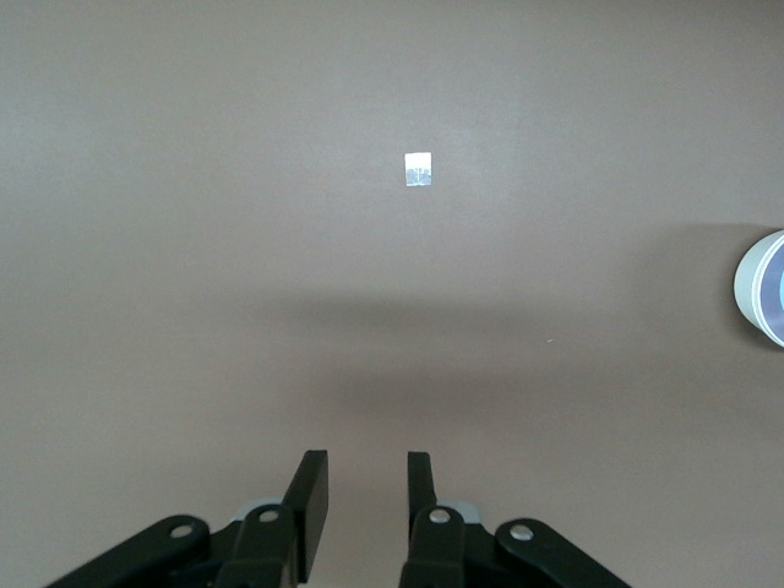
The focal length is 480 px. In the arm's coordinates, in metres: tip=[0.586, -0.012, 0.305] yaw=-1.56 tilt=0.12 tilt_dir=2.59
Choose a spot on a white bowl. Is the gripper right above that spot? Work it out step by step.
White bowl: at (761, 270)
Spot straight below the gripper: (405, 302)
Offset right in the image ≈ 0.324 m
Offset up in the image ≈ 0.031 m
Image right, in the arm's axes = (cos(yaw), sin(yaw)) = (cos(-1.56), sin(-1.56)) = (0.011, -1.000)
Image up, in the arm's axes = (-sin(yaw), cos(yaw)) = (1.000, 0.011)
Move = offset right × image right + offset up × image up = 0.324 × (0.011, -1.000) + 0.031 × (1.000, 0.011) = (0.035, -0.324) m
Target = tip + move = (0.586, -0.012) + (0.035, -0.324) = (0.621, -0.336) m
Distance to move = √(0.035² + (-0.324)²) = 0.326 m
Lined up (within 0.02 m)? 0.326 ≥ 0.02, so no
